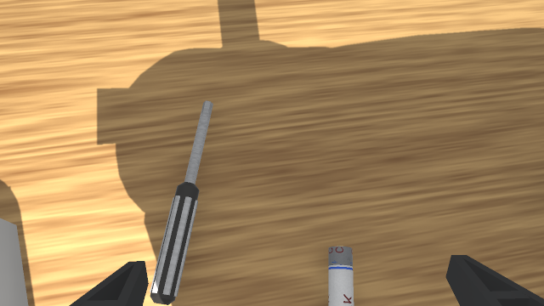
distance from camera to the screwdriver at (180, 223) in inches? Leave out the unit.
9.3
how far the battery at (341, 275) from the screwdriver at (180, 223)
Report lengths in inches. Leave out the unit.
3.8
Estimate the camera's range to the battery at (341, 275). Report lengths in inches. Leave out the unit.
9.2
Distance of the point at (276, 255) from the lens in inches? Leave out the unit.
9.8
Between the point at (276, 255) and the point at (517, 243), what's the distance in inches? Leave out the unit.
6.2
